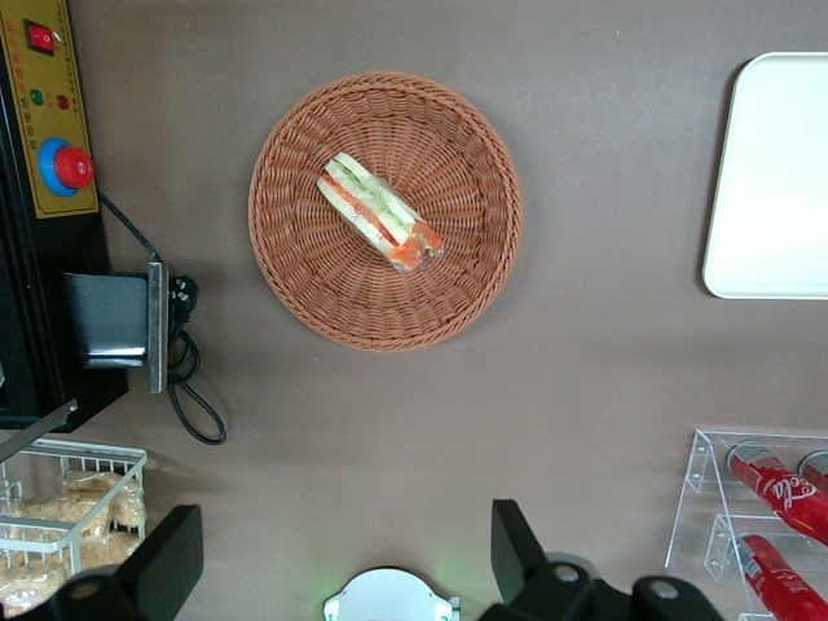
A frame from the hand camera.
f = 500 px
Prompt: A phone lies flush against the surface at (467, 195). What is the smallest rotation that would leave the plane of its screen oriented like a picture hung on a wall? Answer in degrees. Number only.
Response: 80

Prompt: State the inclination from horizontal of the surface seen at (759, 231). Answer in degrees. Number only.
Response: 0

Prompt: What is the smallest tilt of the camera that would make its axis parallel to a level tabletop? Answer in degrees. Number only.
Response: 77

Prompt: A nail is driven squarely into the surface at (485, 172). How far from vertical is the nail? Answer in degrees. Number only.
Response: 55

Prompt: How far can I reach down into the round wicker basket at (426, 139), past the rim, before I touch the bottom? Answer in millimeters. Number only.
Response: 48

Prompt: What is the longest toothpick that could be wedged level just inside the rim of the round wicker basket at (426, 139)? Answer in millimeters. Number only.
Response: 273

